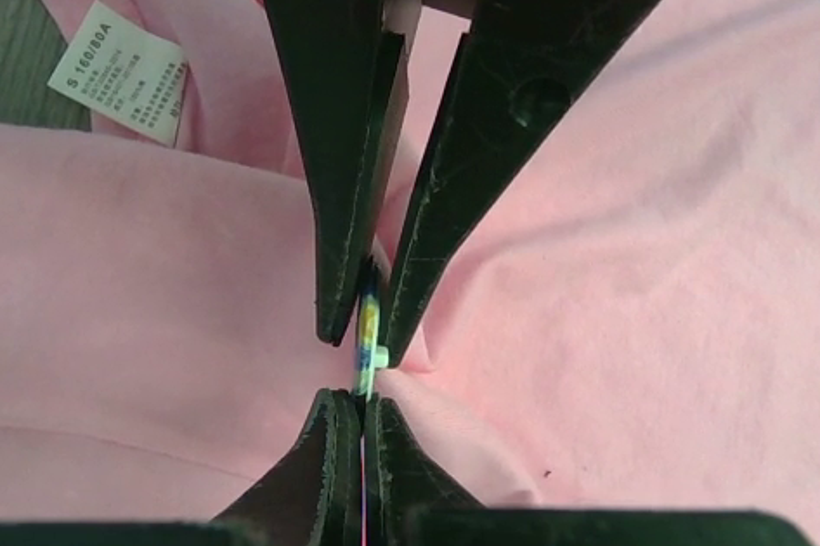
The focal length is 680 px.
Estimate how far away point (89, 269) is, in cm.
20.1
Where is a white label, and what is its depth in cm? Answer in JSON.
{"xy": [118, 70], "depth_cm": 21.6}
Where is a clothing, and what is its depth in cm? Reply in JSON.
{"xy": [680, 321], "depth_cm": 27.3}
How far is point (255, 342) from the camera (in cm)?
21.6
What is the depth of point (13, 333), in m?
0.193
